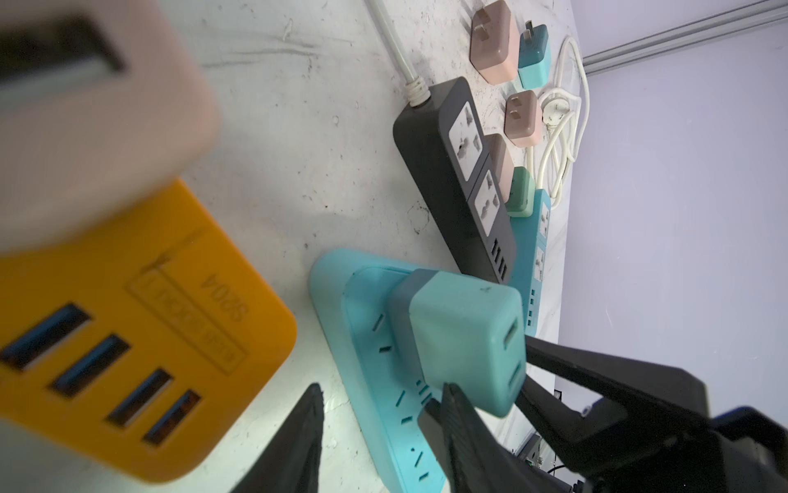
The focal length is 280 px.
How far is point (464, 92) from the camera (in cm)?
16.8
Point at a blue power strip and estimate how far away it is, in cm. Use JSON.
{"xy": [529, 228], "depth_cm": 31.3}
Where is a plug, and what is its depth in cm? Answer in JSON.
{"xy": [455, 315], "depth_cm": 9.3}
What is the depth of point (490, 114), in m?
0.272
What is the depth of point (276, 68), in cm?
11.3
